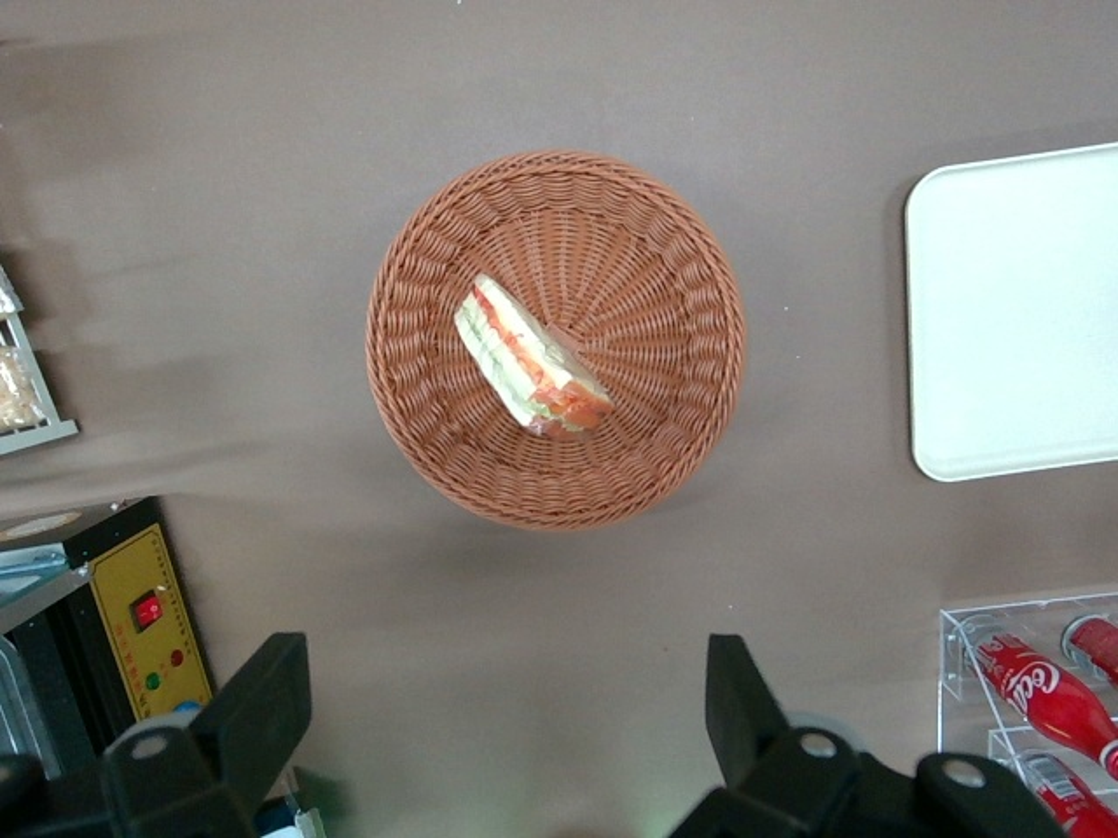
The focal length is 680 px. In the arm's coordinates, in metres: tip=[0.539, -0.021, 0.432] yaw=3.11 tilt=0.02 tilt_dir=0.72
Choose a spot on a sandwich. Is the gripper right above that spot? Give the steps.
Sandwich: pixel (531, 357)
Spot straight below the gripper: (548, 425)
Error right in the picture ≈ -0.011 m
Error up in the picture ≈ 0.046 m
Picture right, in the arm's axes = (cos(yaw), sin(yaw)) = (cos(3.11), sin(3.11)) = (-1.000, 0.032)
Picture up, in the arm's axes = (-sin(yaw), cos(yaw)) = (-0.032, -1.000)
Move = error right × picture right + error up × picture up = -0.011 × (-1.000, 0.032) + 0.046 × (-0.032, -1.000) = (0.010, -0.046) m
Target = tip + move = (0.539, -0.021) + (0.010, -0.046) = (0.549, -0.067) m
Distance to move = √(0.010² + (-0.046)²) = 0.047 m
Lined up (within 0.02 m)? 0.047 ≥ 0.02, so no
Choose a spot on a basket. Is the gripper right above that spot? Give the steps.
Basket: pixel (430, 411)
Spot straight below the gripper: (548, 425)
Error right in the picture ≈ -0.102 m
Error up in the picture ≈ -0.004 m
Picture right, in the arm's axes = (cos(yaw), sin(yaw)) = (cos(3.11), sin(3.11)) = (-1.000, 0.032)
Picture up, in the arm's axes = (-sin(yaw), cos(yaw)) = (-0.032, -1.000)
Move = error right × picture right + error up × picture up = -0.102 × (-1.000, 0.032) + (-0.004) × (-0.032, -1.000) = (0.102, 0.001) m
Target = tip + move = (0.539, -0.021) + (0.102, 0.001) = (0.641, -0.020) m
Distance to move = √(0.102² + 0.001²) = 0.102 m
Lined up (within 0.02 m)? 0.102 ≥ 0.02, so no
